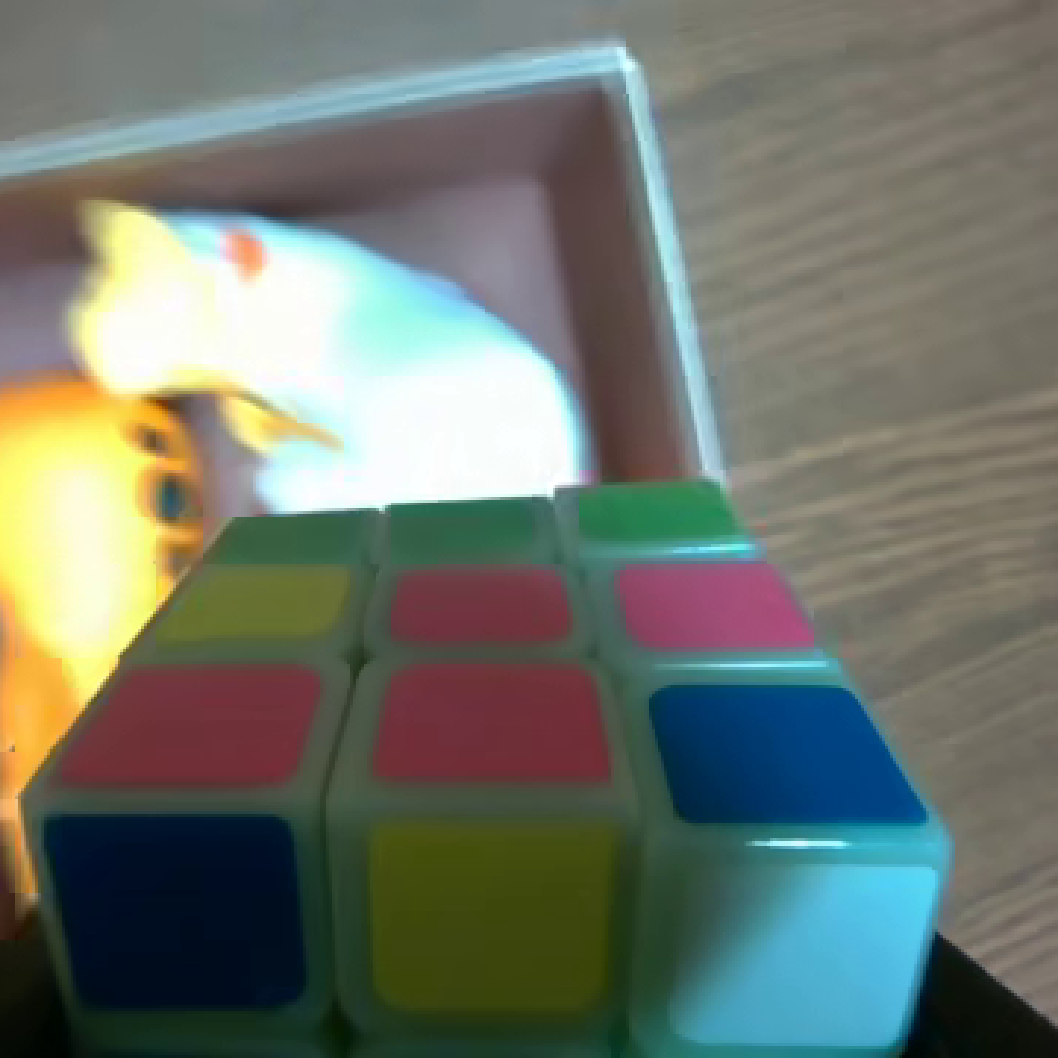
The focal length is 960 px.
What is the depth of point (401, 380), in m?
0.226
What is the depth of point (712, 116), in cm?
29.5
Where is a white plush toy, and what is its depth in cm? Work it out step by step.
Pixel: (389, 395)
Opposite edges: (71, 337), (575, 407)
Size in the image = √((575 - 71)² + (407 - 337)²) = 509 px
Physical size ≈ 12.0 cm
Distance = focal length × physical size / size in the image = 960 × 12.0 / 509 = 22.6 cm
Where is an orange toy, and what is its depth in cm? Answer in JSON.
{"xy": [45, 527], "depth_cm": 21.7}
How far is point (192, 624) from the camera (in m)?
0.077
